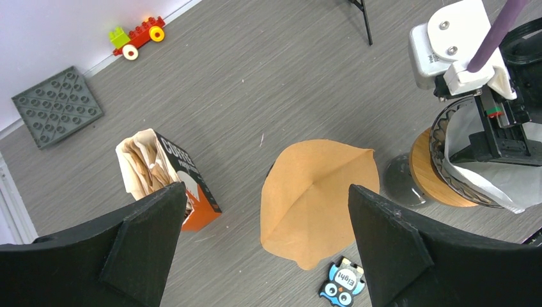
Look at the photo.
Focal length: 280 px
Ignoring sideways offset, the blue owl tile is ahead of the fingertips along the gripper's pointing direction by 36 millimetres.
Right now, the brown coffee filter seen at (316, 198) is 152 millimetres from the gripper tips.
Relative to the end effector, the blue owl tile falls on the right.
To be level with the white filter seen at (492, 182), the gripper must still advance 52 millimetres.
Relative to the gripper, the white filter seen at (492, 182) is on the right.
